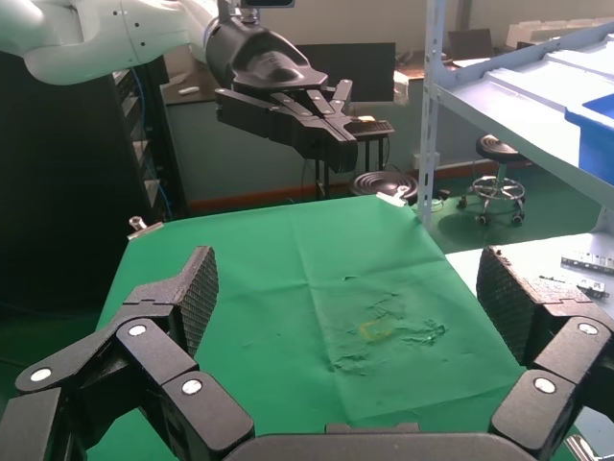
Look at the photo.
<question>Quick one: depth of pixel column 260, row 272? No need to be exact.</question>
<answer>It's 764mm away.</answer>
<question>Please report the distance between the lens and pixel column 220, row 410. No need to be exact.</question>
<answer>Estimated at 77mm.</answer>
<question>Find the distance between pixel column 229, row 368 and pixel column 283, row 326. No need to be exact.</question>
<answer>Best guess: 105mm.</answer>
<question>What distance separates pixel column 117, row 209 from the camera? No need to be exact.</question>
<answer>Looks like 1924mm.</answer>
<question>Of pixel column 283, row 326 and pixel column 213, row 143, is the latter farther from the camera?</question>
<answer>Yes</answer>
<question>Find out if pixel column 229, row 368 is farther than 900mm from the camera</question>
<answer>No</answer>
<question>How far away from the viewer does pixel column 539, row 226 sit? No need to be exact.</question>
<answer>Somewhere near 2294mm.</answer>
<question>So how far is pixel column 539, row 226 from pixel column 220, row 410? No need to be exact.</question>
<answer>approx 2584mm</answer>
